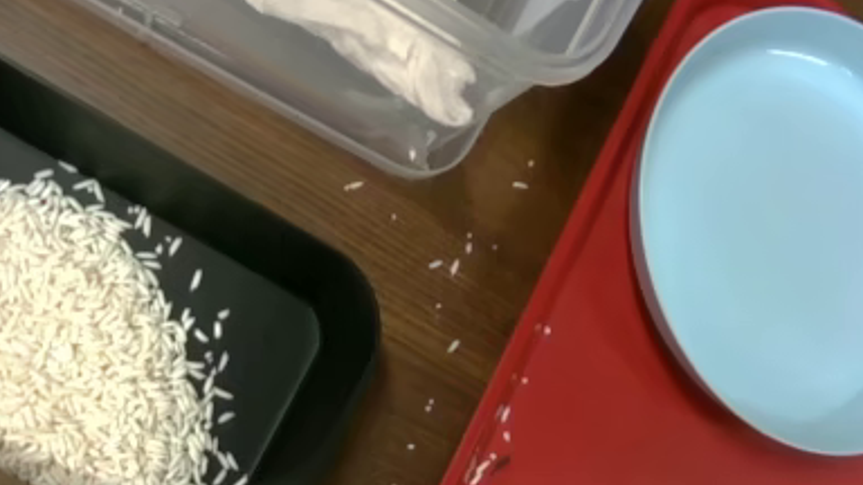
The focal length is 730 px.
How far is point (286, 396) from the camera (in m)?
0.244
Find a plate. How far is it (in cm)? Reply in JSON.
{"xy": [814, 230], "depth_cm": 31.5}
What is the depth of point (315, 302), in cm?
24.5
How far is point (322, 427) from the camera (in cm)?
22.5
